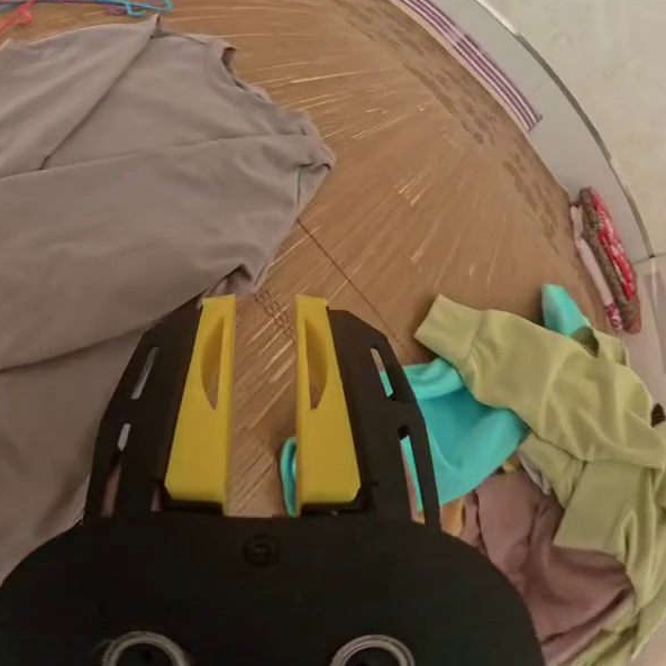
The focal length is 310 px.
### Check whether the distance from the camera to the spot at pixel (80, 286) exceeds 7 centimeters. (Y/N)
Y

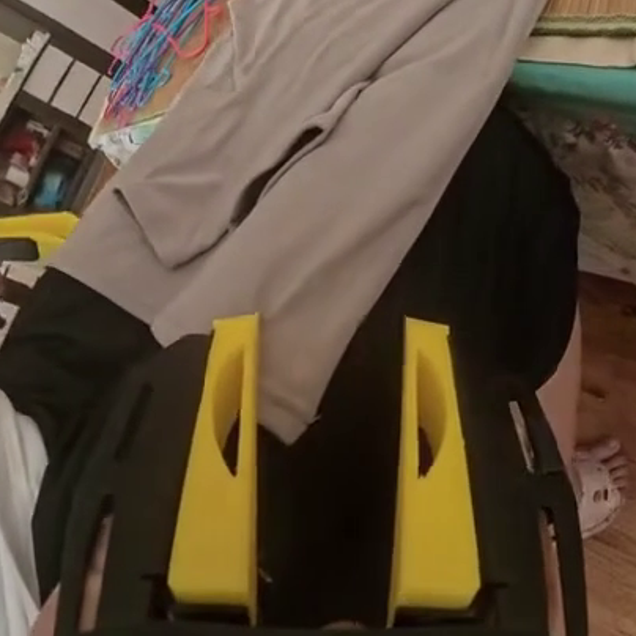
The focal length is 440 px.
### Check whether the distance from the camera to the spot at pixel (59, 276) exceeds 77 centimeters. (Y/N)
N

